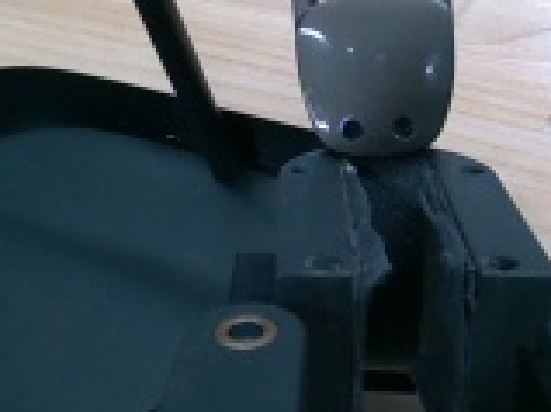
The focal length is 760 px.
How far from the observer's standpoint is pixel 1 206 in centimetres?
32.0

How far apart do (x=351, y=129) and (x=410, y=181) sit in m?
0.01

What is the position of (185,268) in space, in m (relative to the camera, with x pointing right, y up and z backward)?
(-0.034, -0.023, -0.290)

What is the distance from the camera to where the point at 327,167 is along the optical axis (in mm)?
111

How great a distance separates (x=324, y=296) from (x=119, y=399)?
20.4 centimetres

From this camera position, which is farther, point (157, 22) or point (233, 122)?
point (233, 122)

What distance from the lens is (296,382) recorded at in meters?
0.07

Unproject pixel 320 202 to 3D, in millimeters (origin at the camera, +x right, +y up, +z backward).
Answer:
(6, 1, -95)

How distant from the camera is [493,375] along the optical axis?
0.08 m

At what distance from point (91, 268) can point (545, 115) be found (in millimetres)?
192

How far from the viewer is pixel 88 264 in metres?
0.30

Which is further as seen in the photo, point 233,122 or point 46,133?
point 46,133

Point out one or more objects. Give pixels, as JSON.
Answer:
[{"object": "small taupe metal carabiner keyring", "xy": [372, 15]}]

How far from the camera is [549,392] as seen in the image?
0.07 metres

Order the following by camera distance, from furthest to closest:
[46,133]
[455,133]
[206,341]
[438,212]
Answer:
[46,133]
[455,133]
[438,212]
[206,341]

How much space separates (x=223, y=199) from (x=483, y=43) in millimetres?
136

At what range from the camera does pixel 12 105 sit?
0.34 m

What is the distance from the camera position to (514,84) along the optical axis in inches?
12.38
